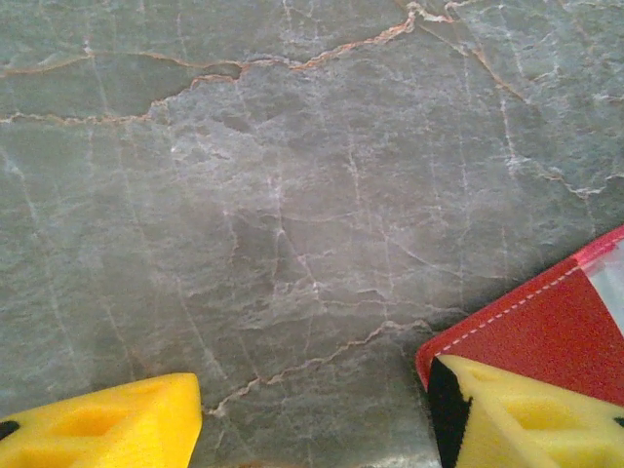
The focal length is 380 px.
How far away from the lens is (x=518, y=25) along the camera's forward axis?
118mm

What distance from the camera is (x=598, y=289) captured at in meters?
0.112

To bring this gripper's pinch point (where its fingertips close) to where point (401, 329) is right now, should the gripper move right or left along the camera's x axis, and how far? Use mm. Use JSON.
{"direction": "right", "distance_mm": 25}

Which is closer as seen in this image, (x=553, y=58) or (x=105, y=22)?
(x=105, y=22)

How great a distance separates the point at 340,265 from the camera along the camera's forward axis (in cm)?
10.3

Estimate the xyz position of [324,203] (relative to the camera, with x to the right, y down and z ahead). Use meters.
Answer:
(0.005, -0.009, 0.103)

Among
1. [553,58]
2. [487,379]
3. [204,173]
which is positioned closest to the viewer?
[487,379]

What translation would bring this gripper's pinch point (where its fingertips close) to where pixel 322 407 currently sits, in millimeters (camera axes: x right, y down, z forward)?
(3, 11, 7)

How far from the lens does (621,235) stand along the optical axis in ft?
0.383

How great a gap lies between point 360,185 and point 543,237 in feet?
0.196

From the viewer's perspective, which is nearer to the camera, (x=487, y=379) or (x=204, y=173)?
(x=487, y=379)

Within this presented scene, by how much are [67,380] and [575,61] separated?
0.171m

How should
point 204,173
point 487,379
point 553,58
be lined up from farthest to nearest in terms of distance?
point 553,58
point 204,173
point 487,379

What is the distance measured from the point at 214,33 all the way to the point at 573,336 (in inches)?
5.11

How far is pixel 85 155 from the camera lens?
93mm

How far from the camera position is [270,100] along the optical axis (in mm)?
102

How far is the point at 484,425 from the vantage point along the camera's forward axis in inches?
2.52

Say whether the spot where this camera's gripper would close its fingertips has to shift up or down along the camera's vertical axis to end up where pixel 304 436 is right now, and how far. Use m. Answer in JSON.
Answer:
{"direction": "down", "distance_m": 0.018}

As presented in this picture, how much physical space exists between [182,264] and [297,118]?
0.049m

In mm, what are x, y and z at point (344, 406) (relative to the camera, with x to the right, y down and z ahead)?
(10, 46, 102)

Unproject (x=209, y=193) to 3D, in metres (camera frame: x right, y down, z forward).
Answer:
(-0.025, -0.011, 0.098)

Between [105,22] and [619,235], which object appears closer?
[105,22]

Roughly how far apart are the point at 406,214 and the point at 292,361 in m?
0.051

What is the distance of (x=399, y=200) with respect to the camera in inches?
4.23

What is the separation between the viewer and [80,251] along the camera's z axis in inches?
3.60

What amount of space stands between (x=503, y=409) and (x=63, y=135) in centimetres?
11.1

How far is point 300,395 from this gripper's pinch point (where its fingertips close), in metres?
0.010
